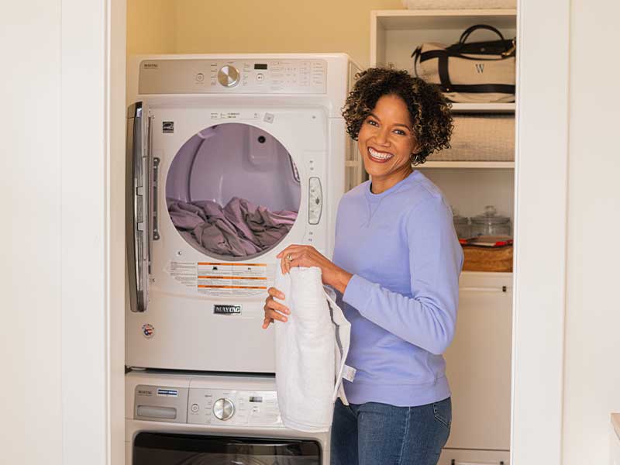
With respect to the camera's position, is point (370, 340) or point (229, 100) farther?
point (229, 100)

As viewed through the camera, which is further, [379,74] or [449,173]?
[449,173]

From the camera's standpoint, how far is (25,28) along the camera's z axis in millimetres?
1746

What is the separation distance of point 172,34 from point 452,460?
7.03ft

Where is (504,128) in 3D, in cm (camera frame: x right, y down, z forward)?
(74, -40, 301)

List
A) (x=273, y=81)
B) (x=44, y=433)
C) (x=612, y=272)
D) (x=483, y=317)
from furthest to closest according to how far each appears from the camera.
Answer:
(x=483, y=317) > (x=273, y=81) > (x=44, y=433) > (x=612, y=272)

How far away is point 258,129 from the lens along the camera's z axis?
2477 mm

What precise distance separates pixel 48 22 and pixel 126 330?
1048mm

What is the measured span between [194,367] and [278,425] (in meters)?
0.32

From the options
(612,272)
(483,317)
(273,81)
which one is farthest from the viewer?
(483,317)

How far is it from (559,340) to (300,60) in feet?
3.97

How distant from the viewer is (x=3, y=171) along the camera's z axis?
5.83 feet

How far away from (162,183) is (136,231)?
0.17m

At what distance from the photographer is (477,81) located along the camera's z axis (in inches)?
119

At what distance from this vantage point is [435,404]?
1.75 metres

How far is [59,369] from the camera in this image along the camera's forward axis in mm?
1768

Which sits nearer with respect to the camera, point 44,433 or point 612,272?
point 612,272

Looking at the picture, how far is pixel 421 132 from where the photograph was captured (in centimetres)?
181

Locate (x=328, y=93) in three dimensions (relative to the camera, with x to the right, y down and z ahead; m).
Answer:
(0.05, -0.41, 2.32)

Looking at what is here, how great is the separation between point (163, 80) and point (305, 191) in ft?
1.80

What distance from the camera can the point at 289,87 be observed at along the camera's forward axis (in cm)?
234

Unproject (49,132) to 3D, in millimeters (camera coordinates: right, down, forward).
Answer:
(-573, -221, 1746)

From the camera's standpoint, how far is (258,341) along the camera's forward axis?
2408mm
